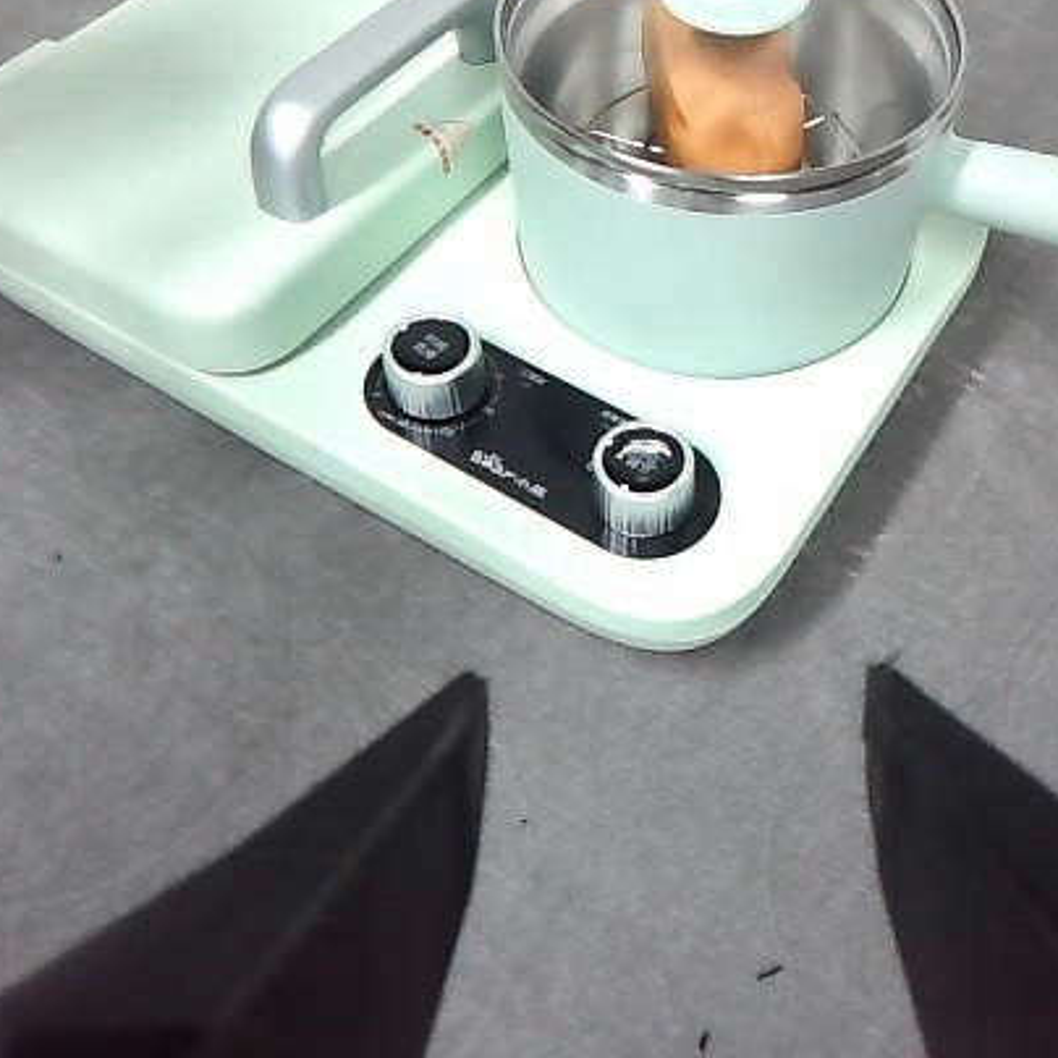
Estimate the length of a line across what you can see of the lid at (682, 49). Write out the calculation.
Real size ≈ 15.4 cm
Opposite edges: (498, 49), (962, 49)
Size in the image = 962 - 498 = 464 px
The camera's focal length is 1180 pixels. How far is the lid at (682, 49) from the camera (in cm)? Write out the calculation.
Distance from the camera = focal length · real size / size in the image = 1180 · 15.4 / 464 = 39.2 cm
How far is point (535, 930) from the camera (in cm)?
35.6
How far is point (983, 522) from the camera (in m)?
0.452
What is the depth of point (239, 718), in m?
0.394
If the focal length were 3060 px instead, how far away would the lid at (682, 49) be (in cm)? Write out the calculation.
Distance from the camera = focal length · real size / size in the image = 3060 · 15.4 / 464 = 101.6 cm
